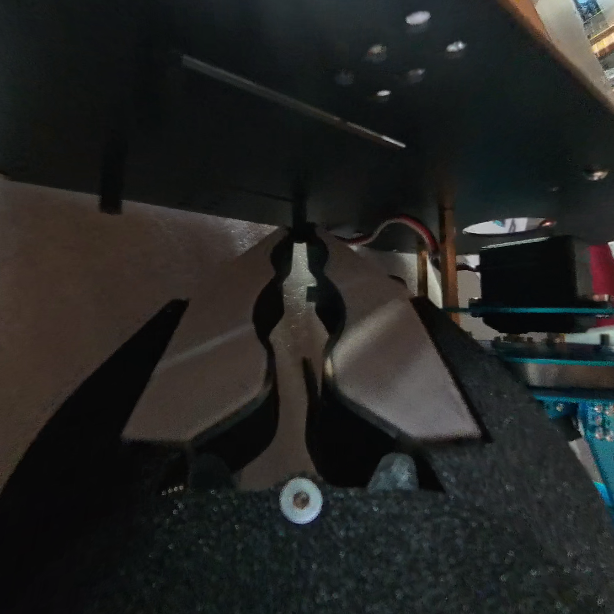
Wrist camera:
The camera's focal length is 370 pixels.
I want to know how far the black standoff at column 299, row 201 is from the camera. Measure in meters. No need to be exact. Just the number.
0.13
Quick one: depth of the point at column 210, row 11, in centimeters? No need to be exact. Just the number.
5
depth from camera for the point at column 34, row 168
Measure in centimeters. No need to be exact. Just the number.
10
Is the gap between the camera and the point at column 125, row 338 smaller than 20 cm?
yes
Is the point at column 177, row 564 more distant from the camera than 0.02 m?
yes
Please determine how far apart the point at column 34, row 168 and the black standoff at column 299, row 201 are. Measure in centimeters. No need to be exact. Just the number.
8
